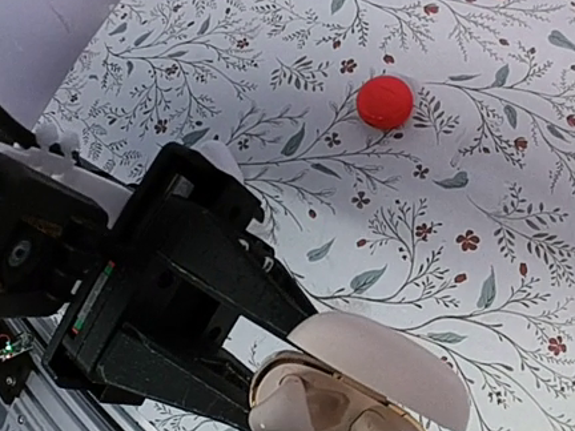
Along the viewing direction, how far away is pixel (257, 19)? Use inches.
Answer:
Roughly 18.6 inches
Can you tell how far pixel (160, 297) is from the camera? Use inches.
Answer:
Roughly 6.0 inches
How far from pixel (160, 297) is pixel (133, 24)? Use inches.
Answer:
Roughly 20.6 inches
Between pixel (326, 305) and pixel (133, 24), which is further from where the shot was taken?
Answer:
Pixel (133, 24)
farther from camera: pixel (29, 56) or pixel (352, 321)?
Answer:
Pixel (29, 56)
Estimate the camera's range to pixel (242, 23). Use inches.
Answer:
Roughly 18.9 inches
